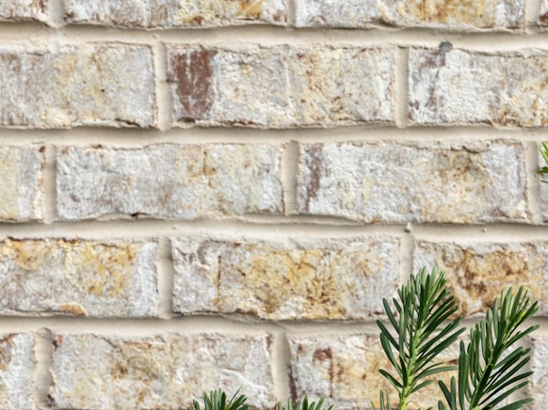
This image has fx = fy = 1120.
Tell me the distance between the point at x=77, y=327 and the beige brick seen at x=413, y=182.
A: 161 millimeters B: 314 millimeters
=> B: 314 millimeters
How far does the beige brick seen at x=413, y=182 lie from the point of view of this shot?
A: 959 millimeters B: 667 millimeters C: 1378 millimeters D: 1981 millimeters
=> A: 959 millimeters
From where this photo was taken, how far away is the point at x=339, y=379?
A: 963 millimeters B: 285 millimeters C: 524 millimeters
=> A: 963 millimeters
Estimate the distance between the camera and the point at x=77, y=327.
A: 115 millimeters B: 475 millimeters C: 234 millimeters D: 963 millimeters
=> D: 963 millimeters
